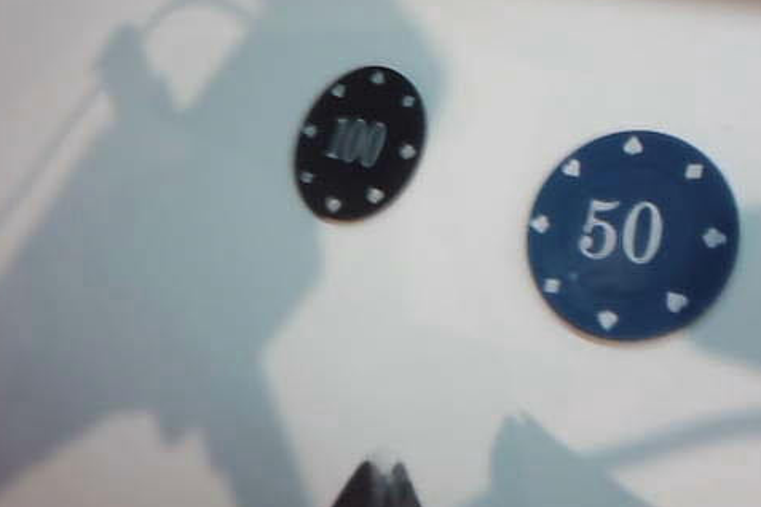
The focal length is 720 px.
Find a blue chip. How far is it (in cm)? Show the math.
Location: (634, 220)
Opposite edges: (528, 235), (737, 235)
Size in pixels = 737 - 528 = 209 px
Actual size ≈ 3.9 cm
Distance from the camera = focal length * actual size / size in pixels = 720 * 3.9 / 209 = 13.4 cm
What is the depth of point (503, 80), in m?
0.159
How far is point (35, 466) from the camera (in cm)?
21.0
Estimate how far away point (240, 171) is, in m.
0.198
